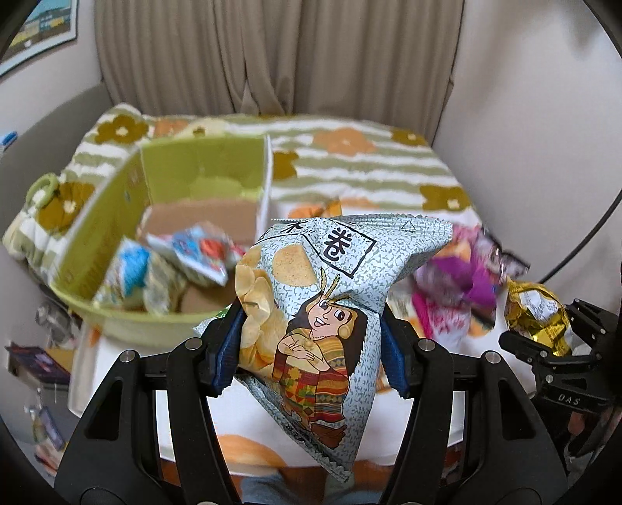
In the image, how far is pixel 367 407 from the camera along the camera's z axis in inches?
2.91

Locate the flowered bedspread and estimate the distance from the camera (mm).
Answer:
(369, 163), 944 mm

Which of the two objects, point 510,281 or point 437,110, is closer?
point 510,281

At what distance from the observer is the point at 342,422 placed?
0.068 m

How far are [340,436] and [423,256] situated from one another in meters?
0.087

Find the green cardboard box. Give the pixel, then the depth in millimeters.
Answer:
[117, 218], 283 millimeters

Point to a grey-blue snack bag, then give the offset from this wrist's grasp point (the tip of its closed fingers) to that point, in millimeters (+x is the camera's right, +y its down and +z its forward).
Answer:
(323, 295), offset (5, -14, -44)

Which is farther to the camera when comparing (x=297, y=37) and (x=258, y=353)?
(x=297, y=37)

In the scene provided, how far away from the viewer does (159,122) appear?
1011 mm

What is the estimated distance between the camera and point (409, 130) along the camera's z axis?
124.7 cm

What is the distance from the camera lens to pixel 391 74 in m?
1.075

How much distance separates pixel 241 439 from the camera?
17.9cm

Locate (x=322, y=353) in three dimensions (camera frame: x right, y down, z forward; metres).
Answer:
(0.004, 0.039, 0.075)

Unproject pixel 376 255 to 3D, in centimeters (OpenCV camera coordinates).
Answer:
(2.7, 0.6, 9.6)

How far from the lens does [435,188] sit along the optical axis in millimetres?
865

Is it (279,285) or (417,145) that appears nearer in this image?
(279,285)

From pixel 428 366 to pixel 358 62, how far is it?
1.413 metres

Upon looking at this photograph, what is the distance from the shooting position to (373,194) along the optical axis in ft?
2.650

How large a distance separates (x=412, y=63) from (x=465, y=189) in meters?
0.779

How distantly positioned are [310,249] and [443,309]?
23.0 cm
